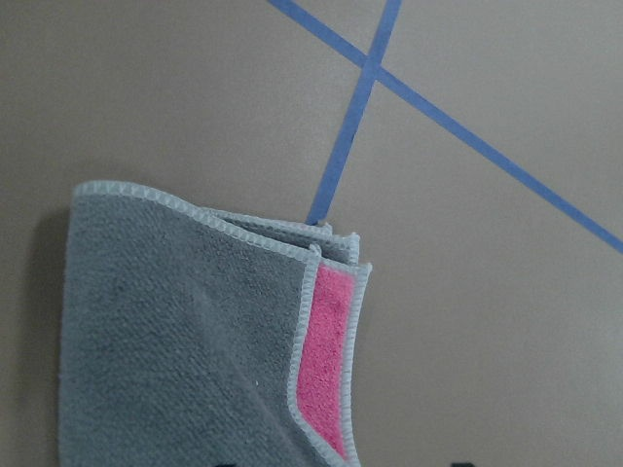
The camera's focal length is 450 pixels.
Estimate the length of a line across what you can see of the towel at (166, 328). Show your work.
True span ≈ 12.8 cm
Edges: (62, 322), (353, 339)
Span in the image = √((353 − 62)² + (339 − 322)²) = 291 px
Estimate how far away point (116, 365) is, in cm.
17.3
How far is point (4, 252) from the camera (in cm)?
17.5
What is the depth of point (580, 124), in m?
0.365
